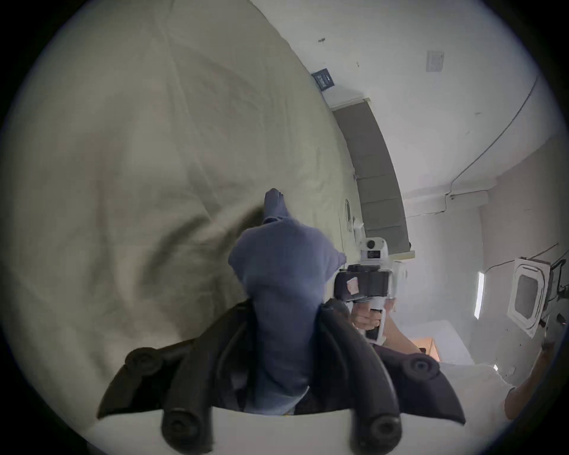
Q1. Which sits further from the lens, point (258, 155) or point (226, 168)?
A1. point (258, 155)

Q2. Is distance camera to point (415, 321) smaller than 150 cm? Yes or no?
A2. no

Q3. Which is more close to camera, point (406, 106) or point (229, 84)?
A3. point (229, 84)

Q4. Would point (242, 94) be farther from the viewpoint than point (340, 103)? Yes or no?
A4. no

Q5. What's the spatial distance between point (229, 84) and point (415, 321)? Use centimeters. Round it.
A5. 642 cm

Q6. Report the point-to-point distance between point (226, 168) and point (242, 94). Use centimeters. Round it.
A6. 11 cm

